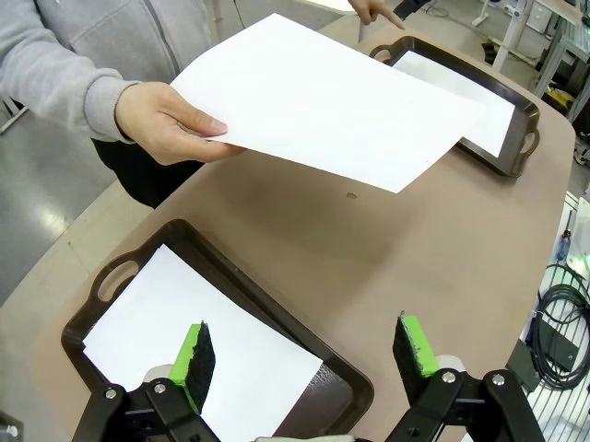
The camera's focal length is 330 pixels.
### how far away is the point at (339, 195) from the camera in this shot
53.7 cm.

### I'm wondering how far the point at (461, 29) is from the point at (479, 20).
30.0 cm.

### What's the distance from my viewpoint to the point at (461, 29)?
233.4 cm.

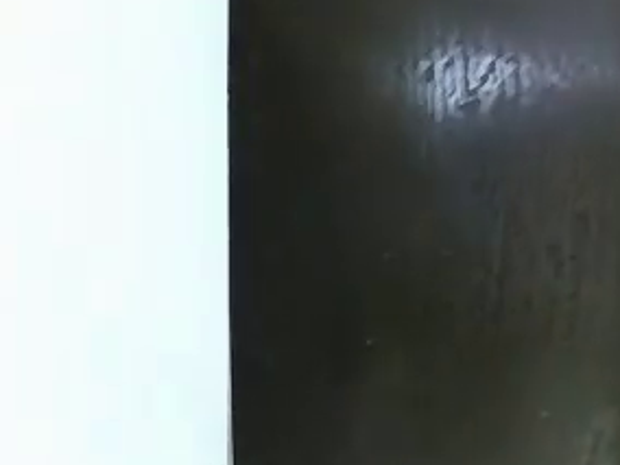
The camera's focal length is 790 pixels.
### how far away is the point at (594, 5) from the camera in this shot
15.2 cm.

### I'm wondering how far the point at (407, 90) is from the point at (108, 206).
8.2 cm.

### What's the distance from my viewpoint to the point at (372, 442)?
19.4 cm.

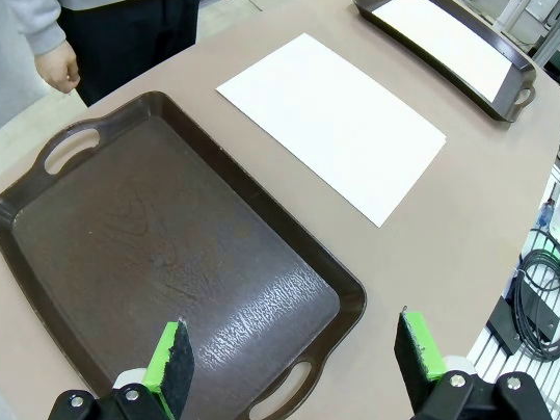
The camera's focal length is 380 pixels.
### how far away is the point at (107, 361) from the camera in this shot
34.5 cm.

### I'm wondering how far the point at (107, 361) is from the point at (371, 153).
43.0 cm.

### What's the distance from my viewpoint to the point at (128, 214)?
41.7 cm.

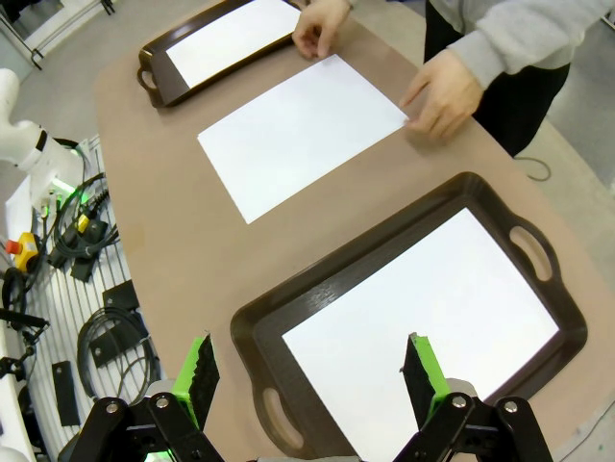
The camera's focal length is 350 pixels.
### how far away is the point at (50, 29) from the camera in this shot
262.6 cm.

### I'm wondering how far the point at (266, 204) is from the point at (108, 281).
44.4 cm.

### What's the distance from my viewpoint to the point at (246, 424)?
39.6 cm.

